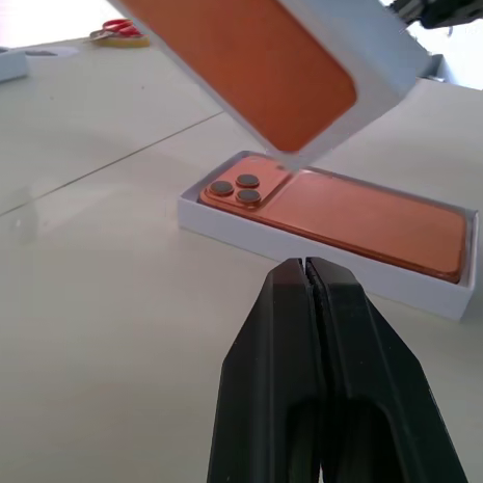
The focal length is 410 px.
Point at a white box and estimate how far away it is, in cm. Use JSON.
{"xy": [433, 295], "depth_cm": 20.5}
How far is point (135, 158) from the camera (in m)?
0.333
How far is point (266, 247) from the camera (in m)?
0.238
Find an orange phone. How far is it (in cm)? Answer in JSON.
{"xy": [382, 225], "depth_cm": 24.1}
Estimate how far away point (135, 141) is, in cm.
36.0
